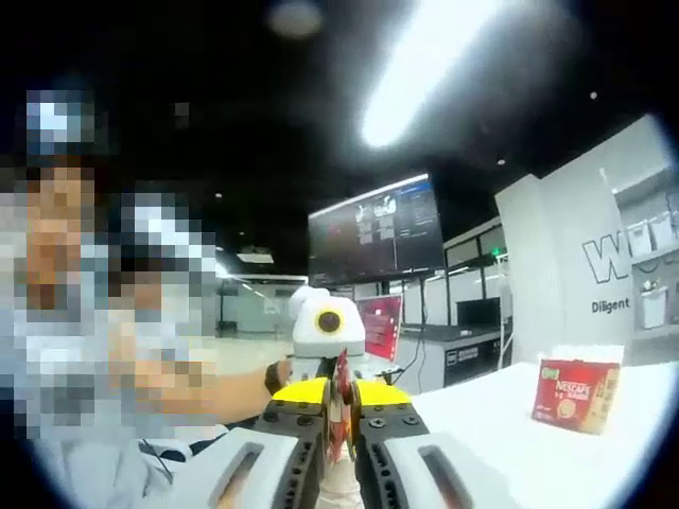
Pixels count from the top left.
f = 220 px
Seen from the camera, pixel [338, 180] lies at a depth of 2486mm.
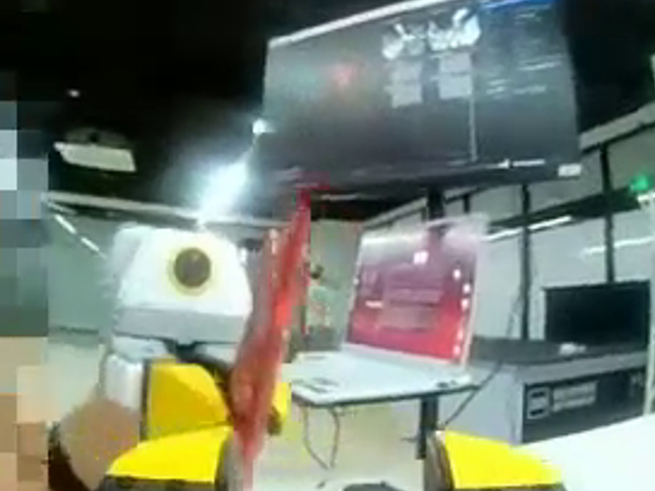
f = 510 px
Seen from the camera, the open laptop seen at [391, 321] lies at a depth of 868mm.
